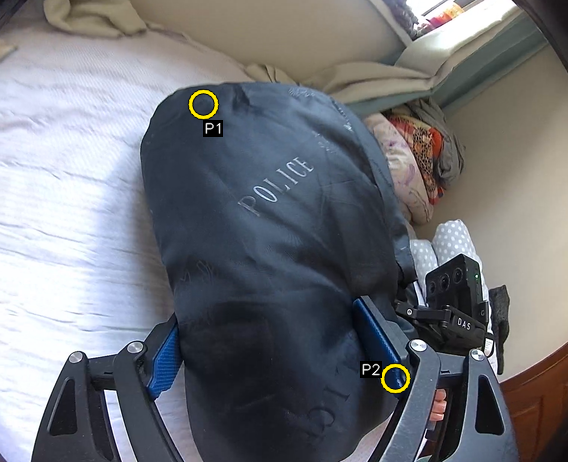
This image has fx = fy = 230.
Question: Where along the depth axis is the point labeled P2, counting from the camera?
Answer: 7.0 cm

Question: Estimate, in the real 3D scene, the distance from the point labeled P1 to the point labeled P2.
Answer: 21.7 cm

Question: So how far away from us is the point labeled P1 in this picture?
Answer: 16.2 cm

